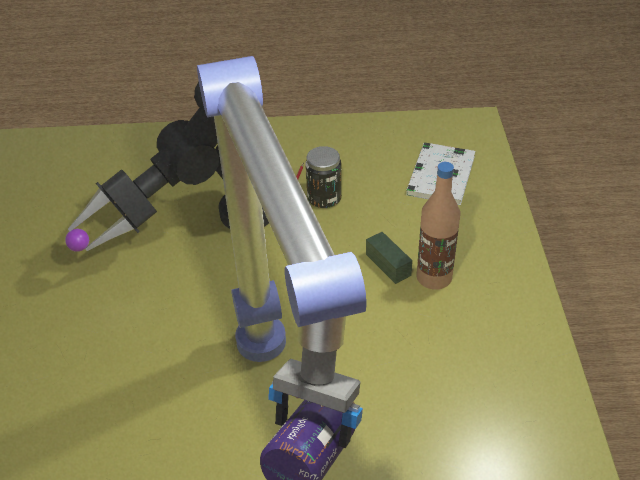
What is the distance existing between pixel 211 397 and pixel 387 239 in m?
0.507

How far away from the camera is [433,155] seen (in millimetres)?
1984

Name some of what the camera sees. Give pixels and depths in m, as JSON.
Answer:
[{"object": "ball", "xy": [77, 240], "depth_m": 1.633}, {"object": "book", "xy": [428, 170], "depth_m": 1.944}]

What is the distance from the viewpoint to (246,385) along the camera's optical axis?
1.534 meters

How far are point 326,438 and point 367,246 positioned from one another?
777 mm

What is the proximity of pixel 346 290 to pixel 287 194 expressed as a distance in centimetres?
15.8

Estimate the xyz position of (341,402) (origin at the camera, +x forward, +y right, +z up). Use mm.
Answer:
(981, 26, -197)

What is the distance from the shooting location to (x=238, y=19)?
159.90 inches

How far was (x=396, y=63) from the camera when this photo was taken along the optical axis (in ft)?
12.247

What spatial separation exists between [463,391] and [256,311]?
16.33 inches

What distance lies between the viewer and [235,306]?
1.500 meters

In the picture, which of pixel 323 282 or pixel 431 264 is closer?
pixel 323 282

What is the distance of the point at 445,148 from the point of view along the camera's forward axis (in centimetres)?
200.2

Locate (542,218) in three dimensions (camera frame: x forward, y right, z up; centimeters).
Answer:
(296.7, 81.8, 7.9)

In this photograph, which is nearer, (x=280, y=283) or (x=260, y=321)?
(x=260, y=321)

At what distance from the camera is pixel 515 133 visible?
333.3 centimetres

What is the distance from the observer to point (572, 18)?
397.4 centimetres
